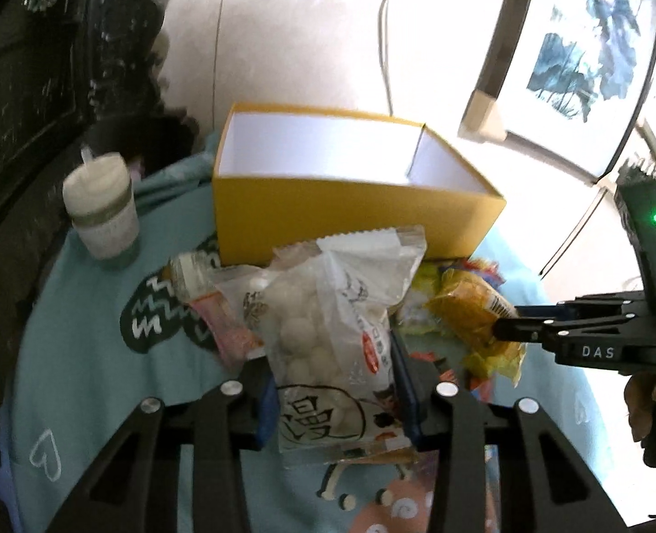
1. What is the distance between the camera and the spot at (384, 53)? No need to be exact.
The depth of the spot at (384, 53) is 14 in.
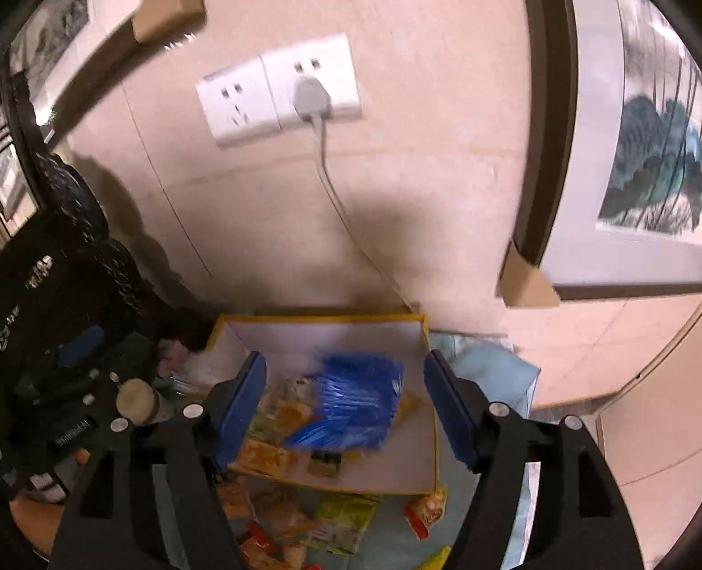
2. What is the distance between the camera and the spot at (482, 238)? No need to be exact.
The depth of the spot at (482, 238) is 13 in.
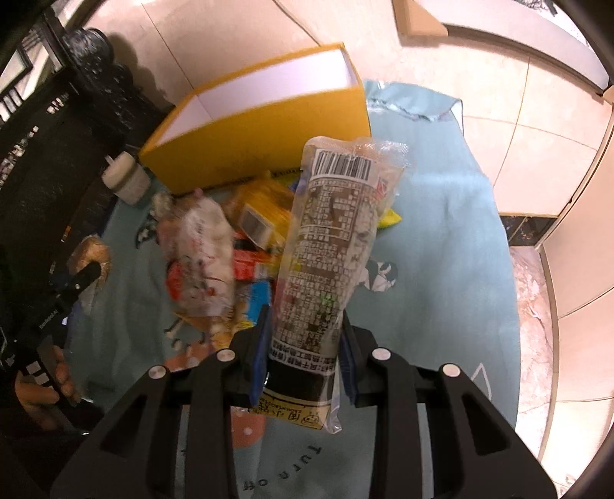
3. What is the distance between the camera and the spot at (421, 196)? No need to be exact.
The depth of the spot at (421, 196) is 9 in.
